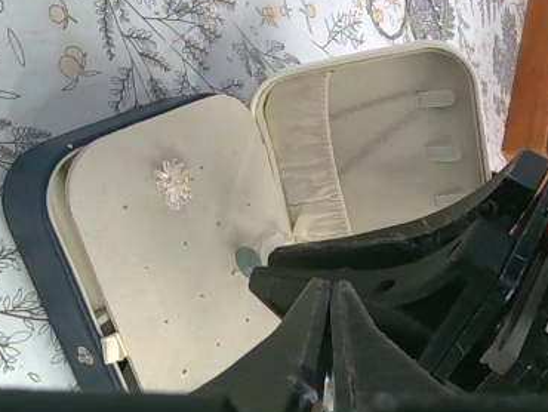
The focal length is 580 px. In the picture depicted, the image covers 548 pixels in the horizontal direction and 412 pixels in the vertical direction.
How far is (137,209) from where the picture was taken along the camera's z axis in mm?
229

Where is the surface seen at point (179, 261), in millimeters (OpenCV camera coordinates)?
(-38, 23, 245)

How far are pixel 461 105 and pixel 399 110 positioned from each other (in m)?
0.030

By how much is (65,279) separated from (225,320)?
8.0 cm

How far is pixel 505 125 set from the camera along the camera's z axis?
2.159ft

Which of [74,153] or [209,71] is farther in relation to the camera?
[209,71]

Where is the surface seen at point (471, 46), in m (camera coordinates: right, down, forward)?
(0.199, -0.160, 0.566)

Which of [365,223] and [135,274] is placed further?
[365,223]

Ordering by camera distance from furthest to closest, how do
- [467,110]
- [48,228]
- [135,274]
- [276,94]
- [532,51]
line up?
[532,51], [276,94], [467,110], [135,274], [48,228]

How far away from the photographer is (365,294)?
18.2 cm

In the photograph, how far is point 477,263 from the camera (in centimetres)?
14.3

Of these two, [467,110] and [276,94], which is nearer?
[467,110]

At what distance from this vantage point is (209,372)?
26.0cm

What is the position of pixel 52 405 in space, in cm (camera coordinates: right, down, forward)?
(-1.3, 1.2, 3.6)

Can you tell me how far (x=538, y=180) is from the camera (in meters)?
0.166

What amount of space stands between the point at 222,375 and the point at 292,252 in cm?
15.6

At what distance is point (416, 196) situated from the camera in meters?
0.285

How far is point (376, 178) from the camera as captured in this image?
0.946ft

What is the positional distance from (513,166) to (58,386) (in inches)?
7.70

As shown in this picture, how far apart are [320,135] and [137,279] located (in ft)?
0.366

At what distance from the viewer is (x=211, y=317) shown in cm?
25.9

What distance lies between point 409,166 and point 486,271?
0.145m

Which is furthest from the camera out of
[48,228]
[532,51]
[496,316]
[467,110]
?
[532,51]
